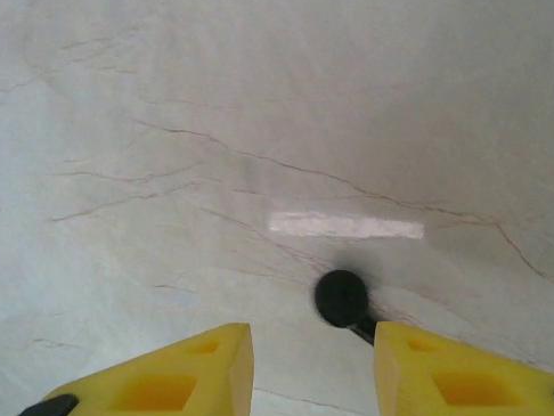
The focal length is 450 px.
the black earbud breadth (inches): 0.6
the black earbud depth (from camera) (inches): 4.8
